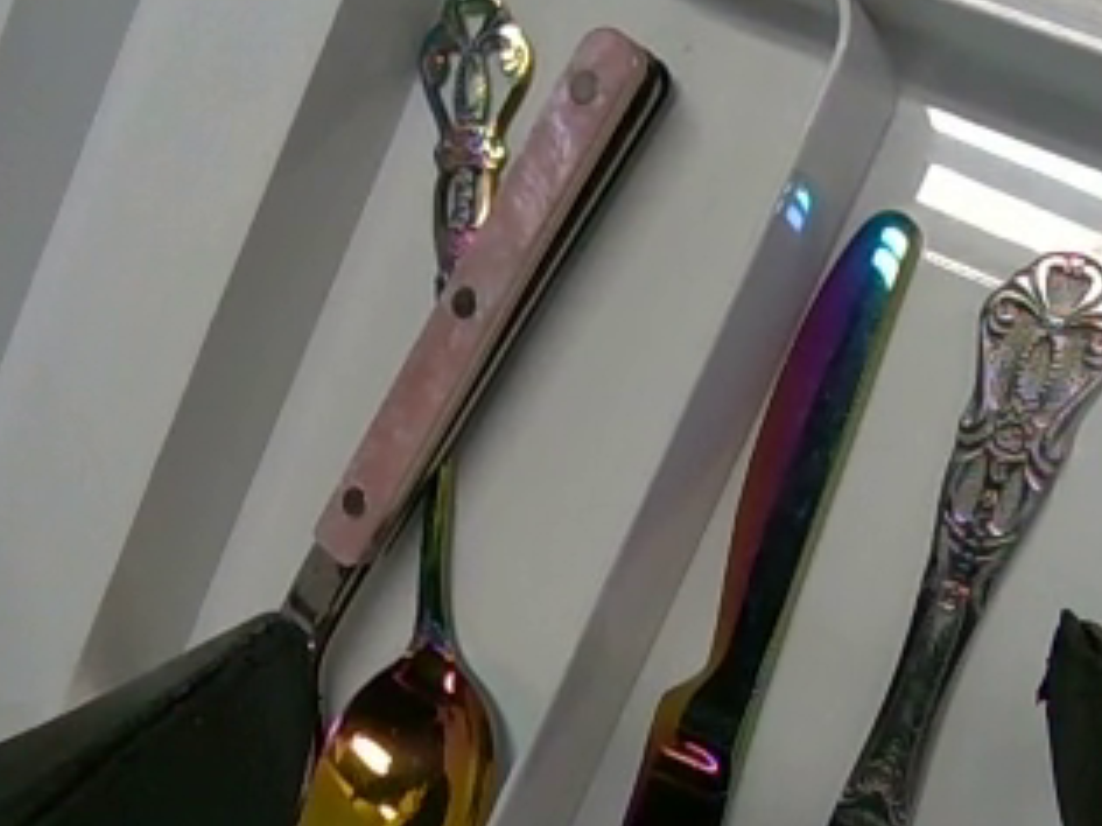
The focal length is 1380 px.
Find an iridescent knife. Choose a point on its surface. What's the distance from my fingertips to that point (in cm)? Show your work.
Where the fingertips would meet: pixel (678, 650), depth ≈ 14.9 cm
Iridescent knife: pixel (701, 729), depth ≈ 27.0 cm
Ahead = object depth - fingertip depth = 27.0 - 14.9 = 12.1 cm
Right of the fingertips ≈ -0.1 cm
Down from the fingertips ≈ 2.9 cm
Total distance = √(ahead² + right² + down²) = √(12.1² + (-0.1)² + 2.9²) = 12.4 cm
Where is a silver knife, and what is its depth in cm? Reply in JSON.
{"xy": [1051, 334], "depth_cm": 25.1}
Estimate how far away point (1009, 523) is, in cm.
25.2
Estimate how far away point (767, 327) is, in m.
0.252
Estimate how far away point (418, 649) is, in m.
0.286
